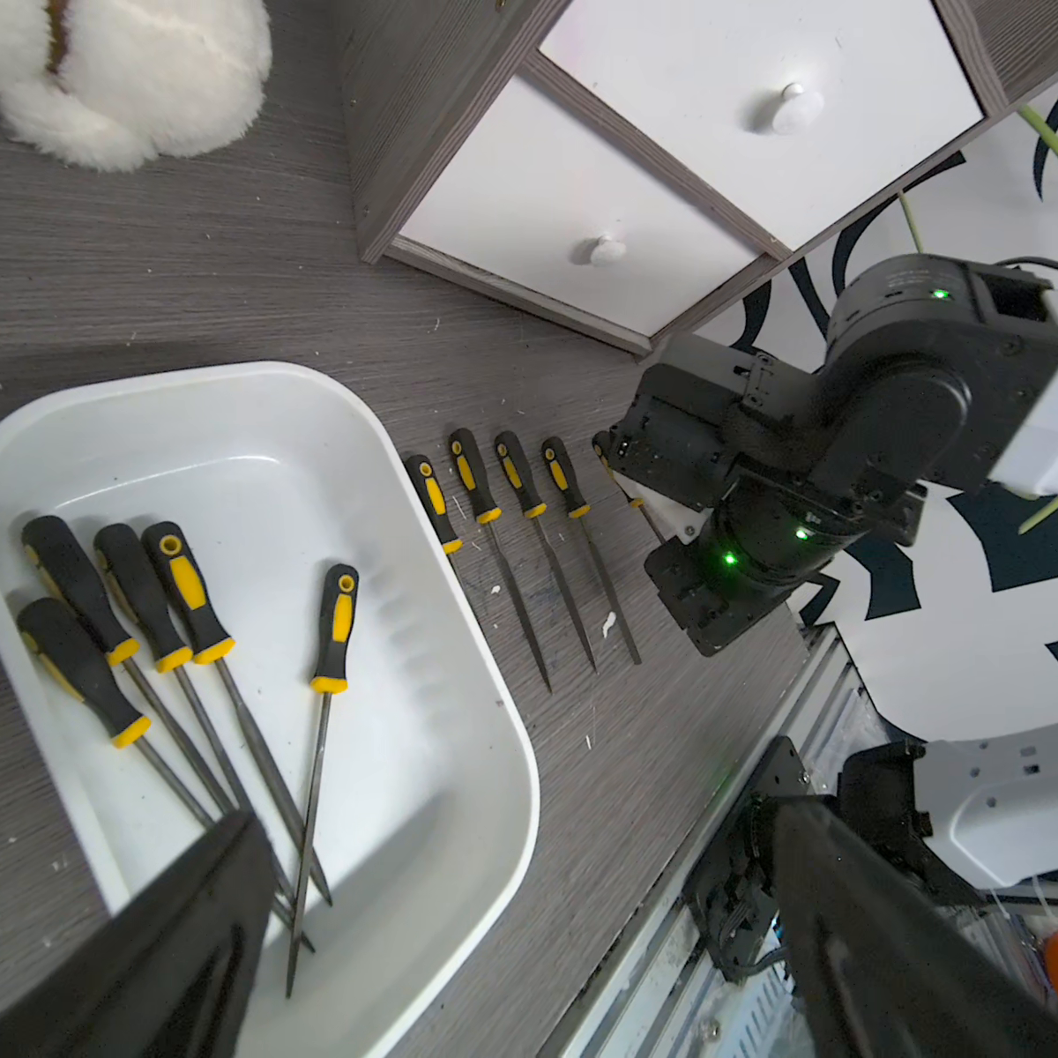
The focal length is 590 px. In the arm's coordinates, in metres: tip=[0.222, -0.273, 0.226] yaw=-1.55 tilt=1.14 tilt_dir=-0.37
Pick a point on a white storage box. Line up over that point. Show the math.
White storage box: pixel (252, 453)
Going straight down, the gripper lands at: (177, 862)
Error right in the picture ≈ -0.013 m (measured in the arm's xy plane; from this camera angle, the point appears right of the landing spot)
Error up in the picture ≈ 0.171 m
Picture right, in the arm's axes = (cos(yaw), sin(yaw)) = (cos(-1.55), sin(-1.55)) = (0.021, -1.000)
Picture up, in the arm's axes = (-sin(yaw), cos(yaw)) = (1.000, 0.021)
Move = error right · picture right + error up · picture up = -0.013 · (0.021, -1.000) + 0.171 · (1.000, 0.021) = (0.171, 0.017) m
Goal = tip + move = (0.222, -0.273) + (0.171, 0.017) = (0.393, -0.256) m
Distance to move = √(0.171² + 0.017²) = 0.172 m
Lined up to begin with (within 0.02 m)? 0.172 ≥ 0.02, so no
